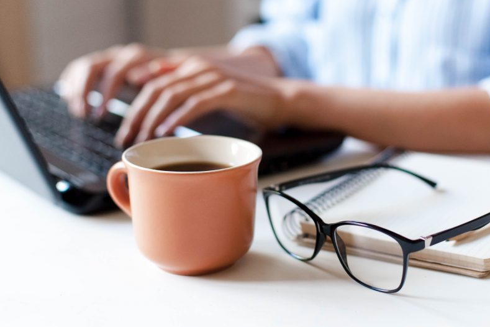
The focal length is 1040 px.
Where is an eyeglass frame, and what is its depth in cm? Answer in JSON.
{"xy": [401, 240], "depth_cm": 62.1}
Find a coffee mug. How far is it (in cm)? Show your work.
Position in the image: (188, 201)
Endpoints: (110, 170), (252, 224)
Apparent span = sqrt((252 - 110)^2 + (224 - 170)^2) = 152 px
Actual span: about 9.2 cm
Depth = focal length * actual span / apparent span = 1040 * 9.2 / 152 = 62.9 cm
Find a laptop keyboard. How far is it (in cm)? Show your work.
Position in the image: (68, 131)
Endpoints: (12, 93), (113, 163)
Apparent span = sqrt((113 - 12)^2 + (163 - 93)^2) = 123 px
Actual span: about 10.5 cm
Depth = focal length * actual span / apparent span = 1040 * 10.5 / 123 = 88.8 cm
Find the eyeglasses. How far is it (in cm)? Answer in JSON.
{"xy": [353, 234], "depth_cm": 66.5}
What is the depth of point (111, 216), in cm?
73.7
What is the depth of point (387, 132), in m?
0.901
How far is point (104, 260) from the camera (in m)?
0.665
